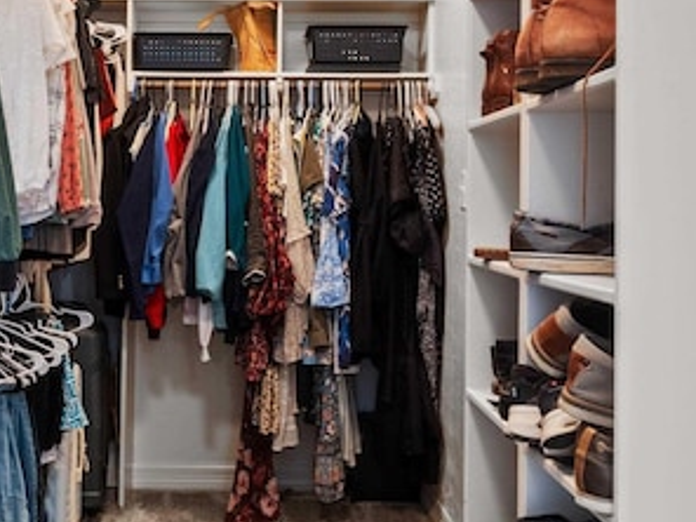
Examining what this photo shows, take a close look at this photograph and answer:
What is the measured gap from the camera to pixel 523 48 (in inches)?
62.0

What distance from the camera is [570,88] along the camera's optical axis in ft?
4.79

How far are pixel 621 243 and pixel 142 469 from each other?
3037 millimetres

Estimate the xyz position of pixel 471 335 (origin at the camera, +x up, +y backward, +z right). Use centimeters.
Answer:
(-16, -209, 26)

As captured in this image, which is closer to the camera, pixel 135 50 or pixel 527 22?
pixel 527 22

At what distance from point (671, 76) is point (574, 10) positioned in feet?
1.53

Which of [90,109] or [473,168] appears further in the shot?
[90,109]

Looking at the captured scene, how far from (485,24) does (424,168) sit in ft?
3.90

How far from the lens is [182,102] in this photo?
3549mm

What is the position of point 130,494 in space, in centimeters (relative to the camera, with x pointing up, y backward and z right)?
(-91, -363, -86)

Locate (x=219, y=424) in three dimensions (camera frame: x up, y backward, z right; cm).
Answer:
(-66, -378, -53)

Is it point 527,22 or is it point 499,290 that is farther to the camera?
point 499,290

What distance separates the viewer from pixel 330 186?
3.28 metres

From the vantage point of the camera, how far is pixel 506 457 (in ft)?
6.90

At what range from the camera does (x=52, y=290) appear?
3552 millimetres

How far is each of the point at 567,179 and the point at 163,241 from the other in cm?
180

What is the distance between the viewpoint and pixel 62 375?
2.61m

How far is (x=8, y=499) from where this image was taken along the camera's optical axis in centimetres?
219

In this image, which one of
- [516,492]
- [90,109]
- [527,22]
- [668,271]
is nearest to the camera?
[668,271]

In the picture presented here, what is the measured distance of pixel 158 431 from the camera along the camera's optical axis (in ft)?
12.3

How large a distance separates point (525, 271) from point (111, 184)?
197 cm

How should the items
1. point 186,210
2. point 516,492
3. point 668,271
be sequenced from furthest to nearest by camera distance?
point 186,210 > point 516,492 > point 668,271

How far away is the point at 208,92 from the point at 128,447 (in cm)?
142
